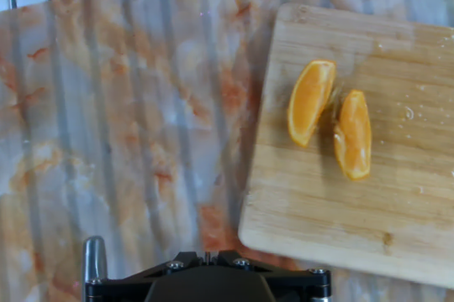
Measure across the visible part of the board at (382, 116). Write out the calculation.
Real size ≈ 24.3 cm
Edge pixels: (356, 269), (399, 22)
Size in pixels = √((399 − 356)² + (269 − 22)²) = 251 px
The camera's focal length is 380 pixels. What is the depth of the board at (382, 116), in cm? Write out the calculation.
Distance from the camera = focal length × real size / size in pixels = 380 × 24.3 / 251 = 36.8 cm
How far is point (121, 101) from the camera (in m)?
0.39
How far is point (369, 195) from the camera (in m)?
0.36
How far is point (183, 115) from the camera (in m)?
0.39
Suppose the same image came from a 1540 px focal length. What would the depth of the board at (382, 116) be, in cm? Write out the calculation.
Distance from the camera = focal length × real size / size in pixels = 1540 × 24.3 / 251 = 149.1 cm
